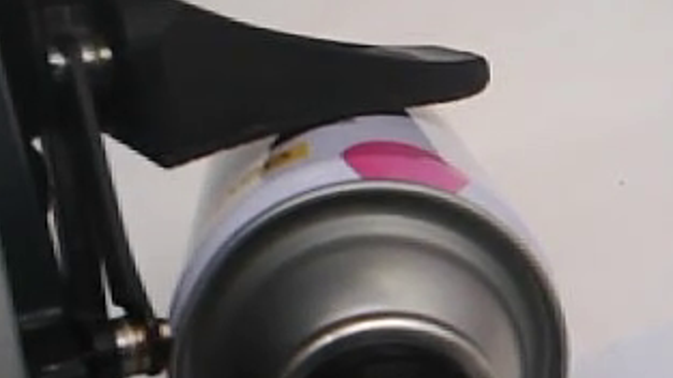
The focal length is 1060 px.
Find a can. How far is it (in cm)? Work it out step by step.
Position in the image: (366, 288)
Edge pixels: (170, 373), (539, 255)
Size in the image = sqrt((539 - 170)^2 + (373 - 255)^2) = 387 px
Physical size: about 5.1 cm
Depth = focal length * physical size / size in the image = 1060 * 5.1 / 387 = 14.0 cm
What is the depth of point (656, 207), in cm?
31.6
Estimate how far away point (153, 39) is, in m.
0.139
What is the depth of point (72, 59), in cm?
13.8
